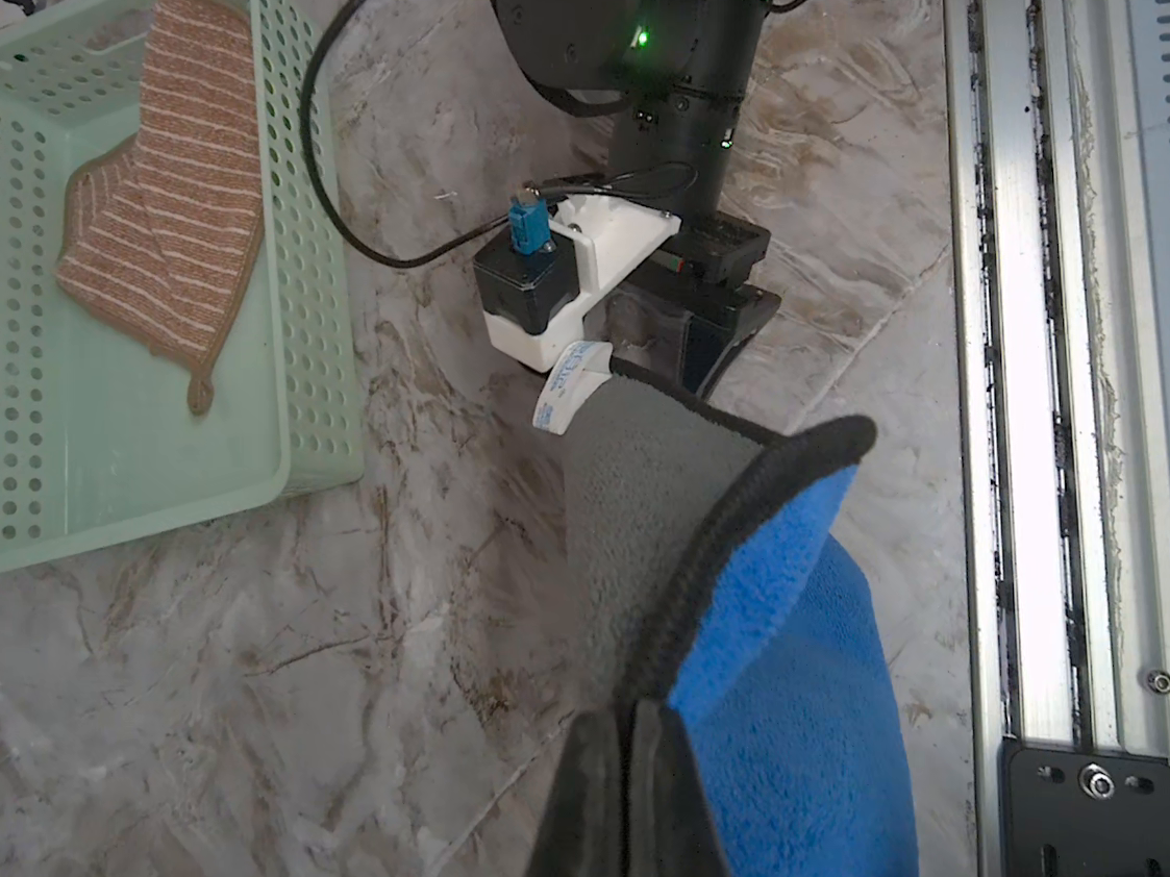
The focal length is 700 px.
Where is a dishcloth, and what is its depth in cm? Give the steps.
Position in the image: (158, 250)
Edges: (126, 334), (229, 5)
Span in pixels = √((229 - 126)² + (334 - 5)²) = 345 px
Actual span ≈ 22.0 cm
Distance from the camera = focal length × actual span / span in pixels = 700 × 22.0 / 345 = 44.6 cm
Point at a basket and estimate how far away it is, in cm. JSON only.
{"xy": [69, 458], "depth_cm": 47.9}
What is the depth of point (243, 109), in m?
0.456
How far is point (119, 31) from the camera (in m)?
0.473
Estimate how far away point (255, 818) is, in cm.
40.2
